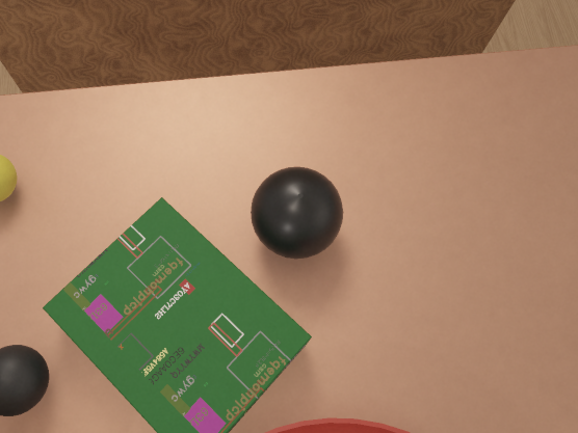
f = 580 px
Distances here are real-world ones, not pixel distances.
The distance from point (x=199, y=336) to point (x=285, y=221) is 94 mm.
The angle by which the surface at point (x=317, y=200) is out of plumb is 68°.
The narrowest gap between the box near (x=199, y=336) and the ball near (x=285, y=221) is 27 mm.
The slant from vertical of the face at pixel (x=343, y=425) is 32°.
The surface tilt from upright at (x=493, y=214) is 90°.
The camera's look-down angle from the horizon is 70°.
